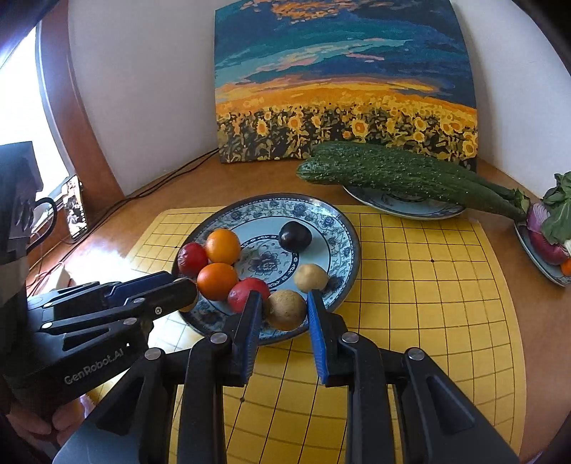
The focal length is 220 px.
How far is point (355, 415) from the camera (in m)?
0.043
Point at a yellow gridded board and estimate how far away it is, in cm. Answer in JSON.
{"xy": [431, 287], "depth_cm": 15.3}
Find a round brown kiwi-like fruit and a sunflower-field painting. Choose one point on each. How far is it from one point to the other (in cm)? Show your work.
Round brown kiwi-like fruit: pixel (284, 308), depth ≈ 11.0 cm
Sunflower-field painting: pixel (304, 73), depth ≈ 29.4 cm
Gap in the image plane ≈ 31.9 cm
Depth gap = 29.4 − 11.0 = 18.4 cm
Total distance = √(gap in the image plane² + depth gap²) = √(31.9² + 18.4²) = 36.8 cm
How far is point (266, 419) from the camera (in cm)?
10.6
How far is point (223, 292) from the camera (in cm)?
16.3
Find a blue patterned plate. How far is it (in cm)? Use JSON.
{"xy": [256, 220], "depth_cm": 24.6}
